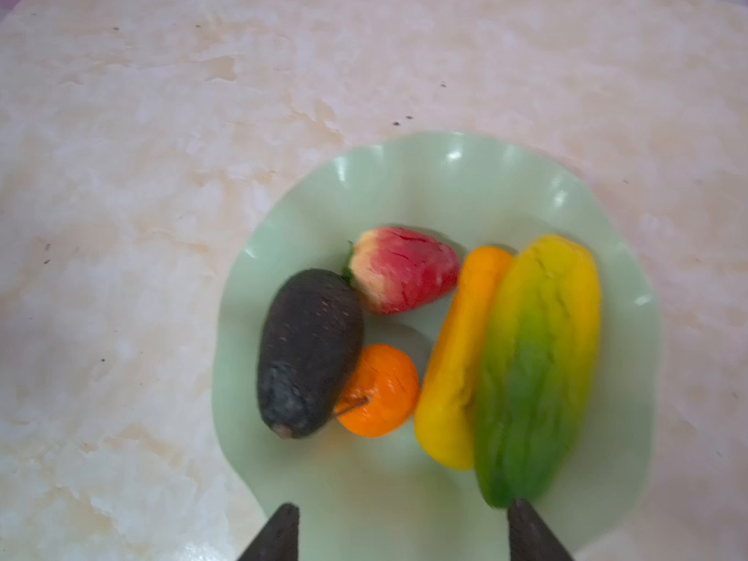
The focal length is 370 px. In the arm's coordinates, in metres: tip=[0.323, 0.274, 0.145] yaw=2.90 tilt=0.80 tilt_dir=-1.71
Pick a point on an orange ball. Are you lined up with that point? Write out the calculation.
Orange ball: pixel (377, 400)
Where the gripper would land if lowered vertically: (420, 480)
Gap right in the picture ≈ -0.021 m
Gap up in the picture ≈ 0.038 m
Picture right, in the arm's axes = (cos(yaw), sin(yaw)) = (cos(2.90), sin(2.90)) = (-0.971, 0.239)
Picture up, in the arm's axes = (-sin(yaw), cos(yaw)) = (-0.239, -0.971)
Move = gap right × picture right + gap up × picture up = -0.021 × (-0.971, 0.239) + 0.038 × (-0.239, -0.971) = (0.011, -0.042) m
Goal = tip + move = (0.323, 0.274) + (0.011, -0.042) = (0.334, 0.232) m
Distance to move = √(0.011² + (-0.042)²) = 0.043 m
Lined up (within 0.02 m)? 0.043 ≥ 0.02, so no
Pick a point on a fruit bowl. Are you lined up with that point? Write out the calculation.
Fruit bowl: pixel (403, 532)
Where the gripper would land if lowered vertically: (420, 480)
Gap right in the picture ≈ -0.008 m
Gap up in the picture ≈ -0.019 m
Picture right, in the arm's axes = (cos(yaw), sin(yaw)) = (cos(2.90), sin(2.90)) = (-0.971, 0.239)
Picture up, in the arm's axes = (-sin(yaw), cos(yaw)) = (-0.239, -0.971)
Move = gap right × picture right + gap up × picture up = -0.008 × (-0.971, 0.239) + (-0.019) × (-0.239, -0.971) = (0.012, 0.017) m
Goal = tip + move = (0.323, 0.274) + (0.012, 0.017) = (0.335, 0.291) m
Distance to move = √(0.012² + 0.017²) = 0.021 m
Lined up (within 0.02 m)? 0.021 ≥ 0.02, so no
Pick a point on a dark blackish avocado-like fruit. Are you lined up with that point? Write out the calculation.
Dark blackish avocado-like fruit: pixel (315, 320)
Where the gripper would land if lowered vertically: (420, 480)
Gap right in the picture ≈ -0.045 m
Gap up in the picture ≈ 0.069 m
Picture right, in the arm's axes = (cos(yaw), sin(yaw)) = (cos(2.90), sin(2.90)) = (-0.971, 0.239)
Picture up, in the arm's axes = (-sin(yaw), cos(yaw)) = (-0.239, -0.971)
Move = gap right × picture right + gap up × picture up = -0.045 × (-0.971, 0.239) + 0.069 × (-0.239, -0.971) = (0.027, -0.078) m
Goal = tip + move = (0.323, 0.274) + (0.027, -0.078) = (0.350, 0.196) m
Distance to move = √(0.027² + (-0.078)²) = 0.083 m
Lined up (within 0.02 m)? 0.083 ≥ 0.02, so no
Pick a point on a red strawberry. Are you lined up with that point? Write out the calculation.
Red strawberry: pixel (403, 267)
Where the gripper would land if lowered vertically: (420, 480)
Gap right in the picture ≈ -0.006 m
Gap up in the picture ≈ 0.106 m
Picture right, in the arm's axes = (cos(yaw), sin(yaw)) = (cos(2.90), sin(2.90)) = (-0.971, 0.239)
Picture up, in the arm's axes = (-sin(yaw), cos(yaw)) = (-0.239, -0.971)
Move = gap right × picture right + gap up × picture up = -0.006 × (-0.971, 0.239) + 0.106 × (-0.239, -0.971) = (-0.020, -0.104) m
Goal = tip + move = (0.323, 0.274) + (-0.020, -0.104) = (0.303, 0.170) m
Distance to move = √((-0.020)² + (-0.104)²) = 0.106 m
Lined up (within 0.02 m)? 0.106 ≥ 0.02, so no
